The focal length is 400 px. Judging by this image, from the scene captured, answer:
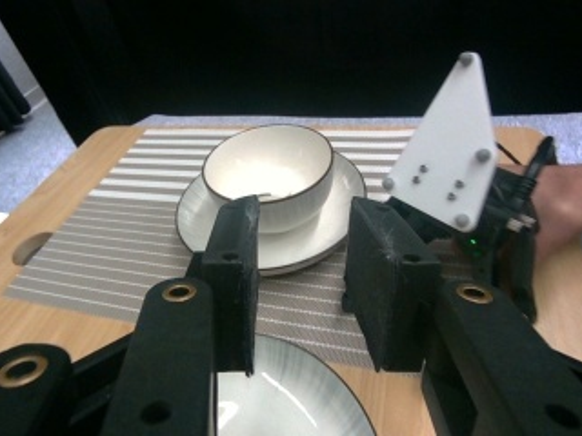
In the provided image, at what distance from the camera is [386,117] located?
4.411ft

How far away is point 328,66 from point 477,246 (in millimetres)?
1140

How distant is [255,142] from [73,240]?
22.7 cm

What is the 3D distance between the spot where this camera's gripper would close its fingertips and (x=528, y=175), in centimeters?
14.7

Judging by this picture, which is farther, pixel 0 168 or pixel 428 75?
pixel 0 168

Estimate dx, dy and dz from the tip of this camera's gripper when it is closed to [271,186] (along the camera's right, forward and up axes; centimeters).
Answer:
(-2.2, 27.0, 3.3)

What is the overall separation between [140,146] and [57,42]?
0.967 meters

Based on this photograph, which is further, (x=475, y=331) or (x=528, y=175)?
(x=528, y=175)

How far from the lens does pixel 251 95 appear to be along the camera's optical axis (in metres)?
1.410

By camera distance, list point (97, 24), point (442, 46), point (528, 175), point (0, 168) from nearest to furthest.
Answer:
point (528, 175), point (442, 46), point (97, 24), point (0, 168)

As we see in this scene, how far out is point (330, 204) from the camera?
14.79 inches

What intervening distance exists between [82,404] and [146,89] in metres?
1.637

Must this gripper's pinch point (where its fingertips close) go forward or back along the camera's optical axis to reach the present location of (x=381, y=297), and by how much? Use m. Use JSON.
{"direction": "back", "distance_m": 0.029}

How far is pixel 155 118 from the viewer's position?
159.7 cm

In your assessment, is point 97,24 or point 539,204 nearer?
point 539,204

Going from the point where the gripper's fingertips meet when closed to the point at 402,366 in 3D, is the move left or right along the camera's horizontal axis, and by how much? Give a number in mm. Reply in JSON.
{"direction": "right", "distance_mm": 20}

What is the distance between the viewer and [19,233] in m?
0.439

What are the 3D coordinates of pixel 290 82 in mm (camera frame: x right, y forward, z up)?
(-5, 1339, 458)

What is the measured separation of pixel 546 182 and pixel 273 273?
0.647 feet

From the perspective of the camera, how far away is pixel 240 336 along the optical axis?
0.079 m

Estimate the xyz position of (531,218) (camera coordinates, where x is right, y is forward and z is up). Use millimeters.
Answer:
(132, 224, 0)

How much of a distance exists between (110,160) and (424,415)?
476 millimetres

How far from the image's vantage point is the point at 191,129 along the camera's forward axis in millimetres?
553

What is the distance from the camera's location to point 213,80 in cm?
140.6

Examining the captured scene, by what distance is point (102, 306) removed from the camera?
34.4 cm

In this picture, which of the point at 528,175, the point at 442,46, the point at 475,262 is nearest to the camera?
the point at 528,175

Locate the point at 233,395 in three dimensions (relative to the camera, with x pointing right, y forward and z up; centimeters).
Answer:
(-3.8, 25.8, -11.7)
